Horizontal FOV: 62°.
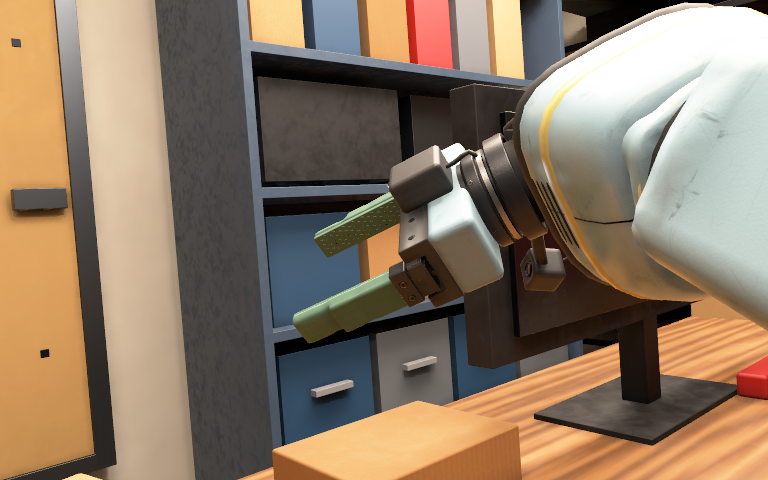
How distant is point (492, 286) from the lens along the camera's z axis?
95.2 centimetres

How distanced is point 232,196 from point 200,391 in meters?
0.688

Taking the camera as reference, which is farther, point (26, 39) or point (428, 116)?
point (428, 116)

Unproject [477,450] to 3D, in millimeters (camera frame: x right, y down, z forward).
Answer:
(132, 297, 908)

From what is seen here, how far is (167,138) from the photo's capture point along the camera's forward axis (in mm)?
2126

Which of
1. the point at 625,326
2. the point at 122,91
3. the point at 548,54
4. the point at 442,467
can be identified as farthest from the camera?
the point at 548,54

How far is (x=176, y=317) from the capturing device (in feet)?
7.269

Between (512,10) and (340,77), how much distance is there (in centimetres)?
91.4

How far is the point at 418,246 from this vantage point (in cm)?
37.1

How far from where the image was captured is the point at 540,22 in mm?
2793

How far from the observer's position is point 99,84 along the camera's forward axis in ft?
6.770

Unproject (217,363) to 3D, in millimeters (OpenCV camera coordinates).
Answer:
(-512, 380, 1981)

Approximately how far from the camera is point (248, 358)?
1.832 m

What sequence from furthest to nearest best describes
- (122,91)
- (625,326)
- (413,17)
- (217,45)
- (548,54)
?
(548,54) > (413,17) > (122,91) > (217,45) > (625,326)

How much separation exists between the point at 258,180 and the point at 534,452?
3.395 ft

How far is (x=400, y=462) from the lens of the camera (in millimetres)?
854

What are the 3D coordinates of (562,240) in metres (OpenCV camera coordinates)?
(0.087, 0.000, 0.316)

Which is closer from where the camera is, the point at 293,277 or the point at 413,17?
the point at 293,277

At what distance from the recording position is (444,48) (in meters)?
2.357

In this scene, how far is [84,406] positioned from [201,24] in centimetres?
119.6

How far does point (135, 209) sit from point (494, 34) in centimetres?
150.8

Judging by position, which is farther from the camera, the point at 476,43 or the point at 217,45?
the point at 476,43

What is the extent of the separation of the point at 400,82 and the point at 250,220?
854mm
